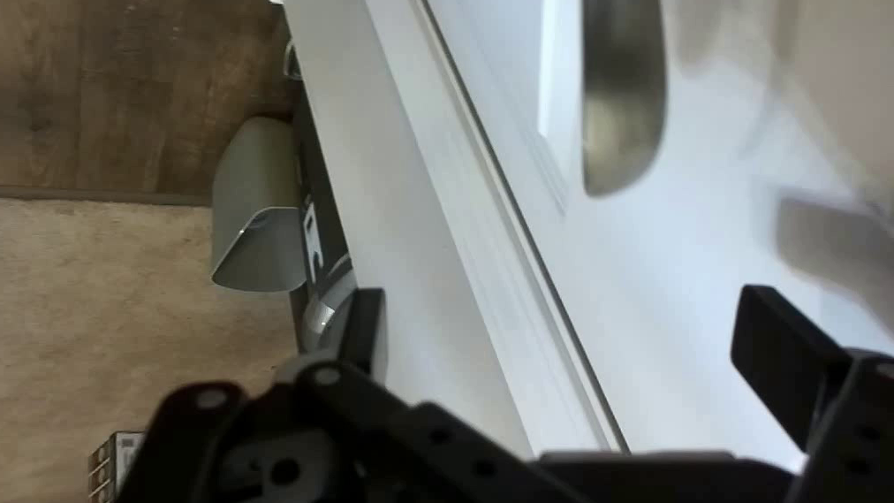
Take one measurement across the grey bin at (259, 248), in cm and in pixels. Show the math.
Real size: about 35.2 cm
Edge pixels: (258, 118), (258, 291)
Size in pixels = 291 - 118 = 173 px
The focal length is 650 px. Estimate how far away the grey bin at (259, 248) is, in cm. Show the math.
Distance = focal length * real size / size in pixels = 650 * 35.2 / 173 = 132.3 cm
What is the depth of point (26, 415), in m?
2.06
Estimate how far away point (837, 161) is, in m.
0.29
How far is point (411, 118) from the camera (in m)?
0.64
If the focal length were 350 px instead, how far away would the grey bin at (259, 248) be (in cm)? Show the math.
Distance = focal length * real size / size in pixels = 350 * 35.2 / 173 = 71.2 cm
